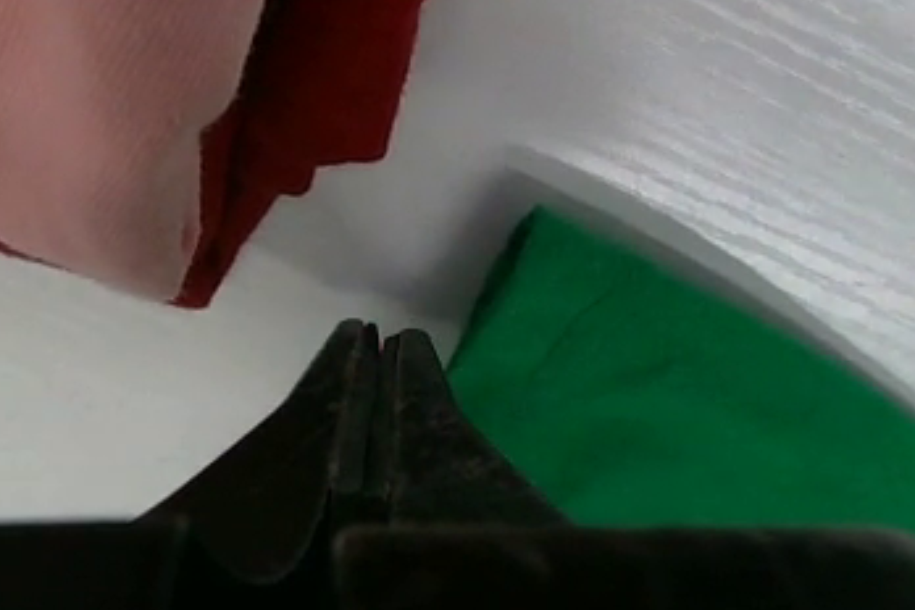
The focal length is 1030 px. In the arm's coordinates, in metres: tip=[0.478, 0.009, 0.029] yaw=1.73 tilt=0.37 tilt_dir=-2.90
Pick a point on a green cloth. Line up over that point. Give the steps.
Green cloth: at (650, 403)
Going straight down, the gripper lands at: (391, 303)
Offset right in the picture: about 0.041 m
Offset up in the picture: about -0.016 m
Picture right, in the arm's axes = (cos(yaw), sin(yaw)) = (cos(1.73), sin(1.73)) = (-0.159, 0.987)
Picture up, in the arm's axes = (-sin(yaw), cos(yaw)) = (-0.987, -0.159)
Move = offset right * picture right + offset up * picture up = 0.041 * (-0.159, 0.987) + (-0.016) * (-0.987, -0.159) = (0.009, 0.043) m
Target = tip + move = (0.478, 0.009) + (0.009, 0.043) = (0.487, 0.052) m
Distance to move = sqrt(0.009^2 + 0.043^2) = 0.044 m
Lined up before the move (within 0.02 m)? 0.044 >= 0.02, so no
